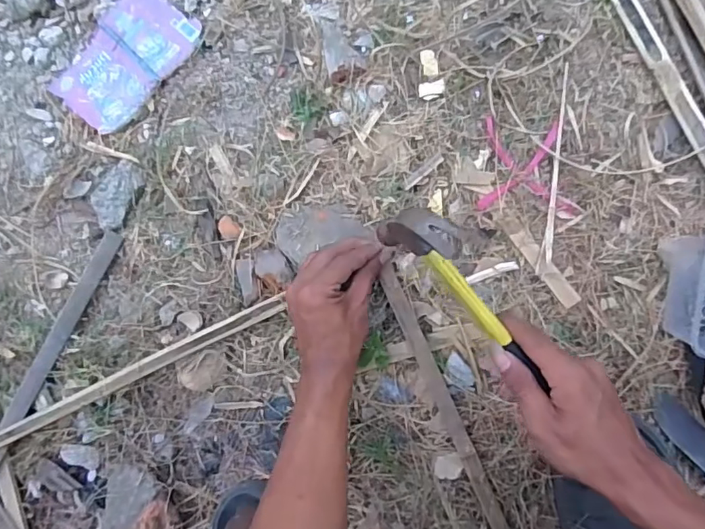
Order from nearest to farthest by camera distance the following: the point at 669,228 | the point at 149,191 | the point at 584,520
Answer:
1. the point at 584,520
2. the point at 669,228
3. the point at 149,191

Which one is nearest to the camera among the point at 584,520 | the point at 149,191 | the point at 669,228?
the point at 584,520

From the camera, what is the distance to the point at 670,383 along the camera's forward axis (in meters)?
0.480

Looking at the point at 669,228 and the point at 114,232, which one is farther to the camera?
the point at 114,232

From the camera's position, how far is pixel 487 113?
0.503 metres

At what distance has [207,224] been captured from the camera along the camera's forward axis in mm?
532

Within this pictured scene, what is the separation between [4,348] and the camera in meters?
0.542

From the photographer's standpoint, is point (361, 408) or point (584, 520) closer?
point (584, 520)

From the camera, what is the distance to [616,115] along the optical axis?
492 mm

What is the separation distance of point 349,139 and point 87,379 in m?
0.367

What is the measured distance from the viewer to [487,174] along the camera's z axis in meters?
0.496

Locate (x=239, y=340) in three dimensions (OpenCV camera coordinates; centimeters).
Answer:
(-11.6, 7.8, 51.8)

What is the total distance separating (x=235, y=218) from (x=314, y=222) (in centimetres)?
8.5

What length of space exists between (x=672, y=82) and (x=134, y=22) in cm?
53.3

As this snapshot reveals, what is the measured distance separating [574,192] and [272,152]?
0.969 ft

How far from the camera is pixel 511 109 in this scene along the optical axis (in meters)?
0.497

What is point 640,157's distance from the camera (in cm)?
48.2

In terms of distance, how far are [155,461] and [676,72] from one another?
62.9 cm

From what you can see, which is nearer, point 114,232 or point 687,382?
point 687,382

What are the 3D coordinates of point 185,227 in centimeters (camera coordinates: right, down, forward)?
(-17.7, -3.9, 53.7)

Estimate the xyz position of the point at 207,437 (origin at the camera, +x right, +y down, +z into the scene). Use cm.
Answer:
(-15.6, 18.5, 53.5)

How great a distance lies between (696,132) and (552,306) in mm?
195

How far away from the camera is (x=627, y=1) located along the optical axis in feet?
1.611
